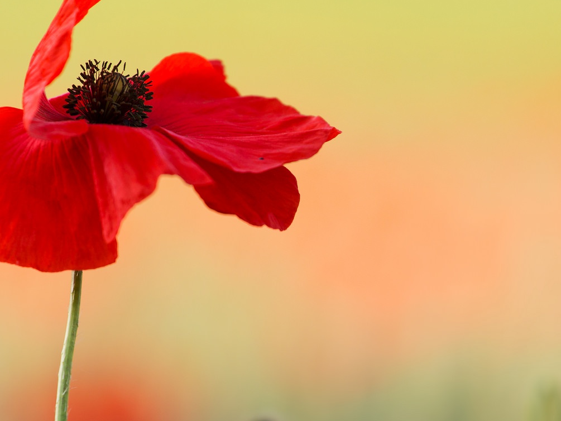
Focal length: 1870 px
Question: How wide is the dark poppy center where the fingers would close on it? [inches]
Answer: 0.6 inches.

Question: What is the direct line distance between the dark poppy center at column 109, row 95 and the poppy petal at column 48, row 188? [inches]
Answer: 1.1 inches.

